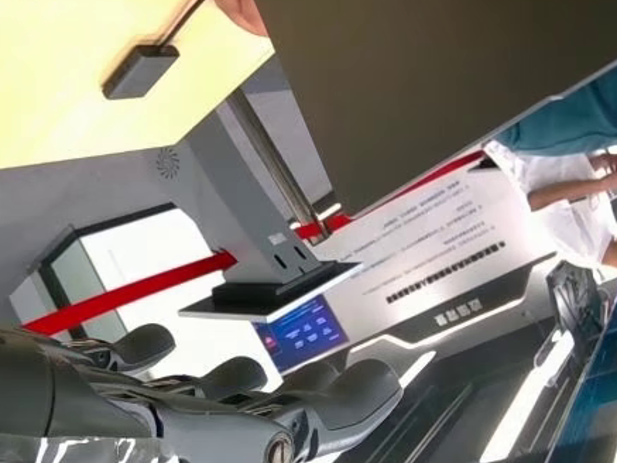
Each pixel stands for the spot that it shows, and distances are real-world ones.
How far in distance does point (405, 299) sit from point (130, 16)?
6421mm

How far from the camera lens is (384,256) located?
6.76 metres

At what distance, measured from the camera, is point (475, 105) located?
32.9 cm

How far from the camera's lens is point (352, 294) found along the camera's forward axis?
6.98 m

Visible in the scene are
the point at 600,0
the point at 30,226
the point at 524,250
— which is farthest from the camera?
the point at 524,250

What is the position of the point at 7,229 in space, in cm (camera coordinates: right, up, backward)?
(-149.9, 1.0, -290.1)

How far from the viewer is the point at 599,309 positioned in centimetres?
526.8

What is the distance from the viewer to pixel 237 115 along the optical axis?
2.21 m

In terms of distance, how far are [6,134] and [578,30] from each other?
505mm

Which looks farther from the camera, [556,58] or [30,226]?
[30,226]

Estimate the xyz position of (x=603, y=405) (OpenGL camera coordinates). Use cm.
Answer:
(180.1, -107.0, -397.1)

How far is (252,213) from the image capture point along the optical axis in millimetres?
1734

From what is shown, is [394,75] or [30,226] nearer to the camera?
[394,75]

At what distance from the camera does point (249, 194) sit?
177.9 cm

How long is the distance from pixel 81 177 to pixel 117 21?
2.49 metres

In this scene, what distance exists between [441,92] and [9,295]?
13.524ft

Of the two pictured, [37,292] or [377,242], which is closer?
[37,292]

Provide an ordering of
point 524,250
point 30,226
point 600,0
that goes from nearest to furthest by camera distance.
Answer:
point 600,0 → point 30,226 → point 524,250

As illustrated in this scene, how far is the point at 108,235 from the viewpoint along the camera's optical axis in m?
3.65

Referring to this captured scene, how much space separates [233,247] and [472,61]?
1414mm

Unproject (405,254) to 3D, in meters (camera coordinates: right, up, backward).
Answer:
(1.019, -0.242, -6.669)

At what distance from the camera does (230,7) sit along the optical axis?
20.20 inches
